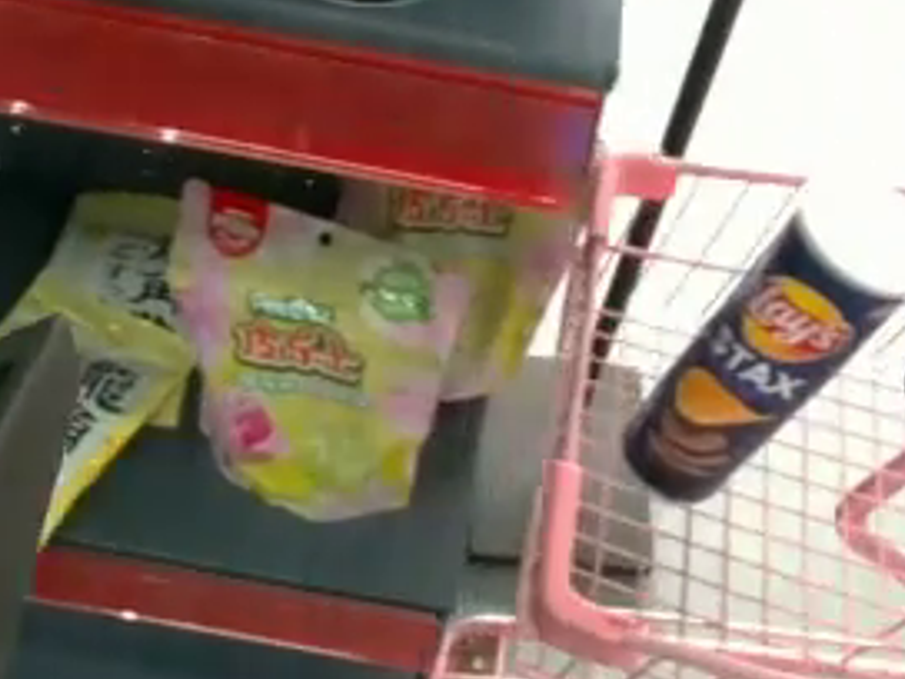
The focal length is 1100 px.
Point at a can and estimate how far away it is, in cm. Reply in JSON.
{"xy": [843, 264], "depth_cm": 48.1}
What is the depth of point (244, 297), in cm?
62.3
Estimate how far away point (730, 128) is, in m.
1.888
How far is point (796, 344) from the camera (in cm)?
51.9
